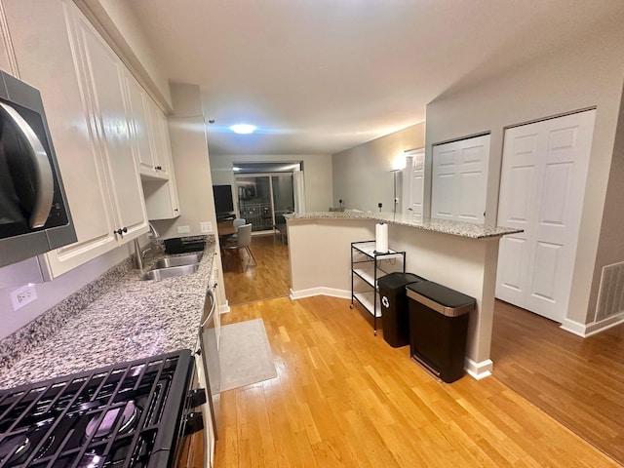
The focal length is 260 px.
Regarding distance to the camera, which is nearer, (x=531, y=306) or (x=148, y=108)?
(x=148, y=108)

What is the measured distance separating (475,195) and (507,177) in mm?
391

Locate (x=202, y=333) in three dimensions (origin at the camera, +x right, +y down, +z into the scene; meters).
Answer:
(-0.50, 0.45, 1.16)

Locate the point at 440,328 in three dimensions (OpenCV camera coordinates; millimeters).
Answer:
(909, 667, 1808)

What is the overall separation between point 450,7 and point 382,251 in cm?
184

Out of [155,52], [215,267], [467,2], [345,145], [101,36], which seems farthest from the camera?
[345,145]

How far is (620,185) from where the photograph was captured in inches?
82.0

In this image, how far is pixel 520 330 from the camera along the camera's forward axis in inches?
95.7

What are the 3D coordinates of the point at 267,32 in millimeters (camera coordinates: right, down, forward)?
(-312, -1415, 1792)

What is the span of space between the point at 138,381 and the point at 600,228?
3231 mm

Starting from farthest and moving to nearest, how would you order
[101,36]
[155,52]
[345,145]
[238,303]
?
[345,145]
[238,303]
[155,52]
[101,36]

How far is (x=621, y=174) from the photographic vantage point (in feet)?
6.75

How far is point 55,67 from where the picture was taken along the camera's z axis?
2.80 ft

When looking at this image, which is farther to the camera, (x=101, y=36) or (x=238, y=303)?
(x=238, y=303)

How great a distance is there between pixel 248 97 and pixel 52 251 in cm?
272

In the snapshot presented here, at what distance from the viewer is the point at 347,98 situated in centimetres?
314

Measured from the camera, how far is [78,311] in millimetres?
1252

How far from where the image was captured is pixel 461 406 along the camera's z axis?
165 cm

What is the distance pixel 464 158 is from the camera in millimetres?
3150

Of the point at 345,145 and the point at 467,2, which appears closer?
the point at 467,2

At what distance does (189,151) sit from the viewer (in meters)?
2.68

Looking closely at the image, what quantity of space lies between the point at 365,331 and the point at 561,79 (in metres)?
2.85

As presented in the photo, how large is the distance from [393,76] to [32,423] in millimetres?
3193
